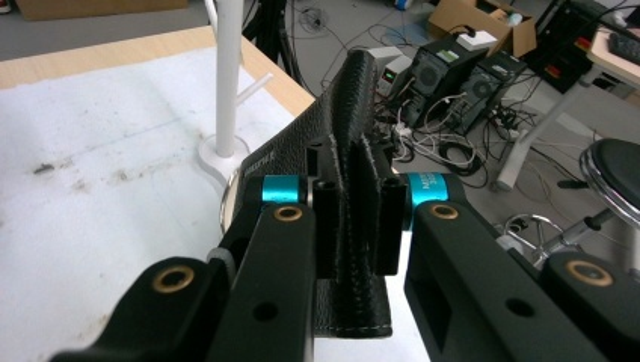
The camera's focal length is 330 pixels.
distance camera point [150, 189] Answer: The range from the camera to point [150, 189] is 342 millimeters.
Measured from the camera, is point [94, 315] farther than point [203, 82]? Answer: no
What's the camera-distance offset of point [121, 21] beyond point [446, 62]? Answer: The front-to-back separation from point [446, 62] back to point [121, 21] is 310 millimeters.
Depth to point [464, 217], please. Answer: The estimated depth of point [464, 217] from the camera is 73 millimeters.
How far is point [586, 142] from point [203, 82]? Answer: Point [586, 142] and point [203, 82] sit about 2219 millimeters from each other.
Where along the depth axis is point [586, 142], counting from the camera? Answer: The camera's distance to point [586, 142] comes out to 1882 millimeters.
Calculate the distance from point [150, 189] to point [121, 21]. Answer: The straight-line distance between point [150, 189] and point [121, 21] is 1771 millimeters.
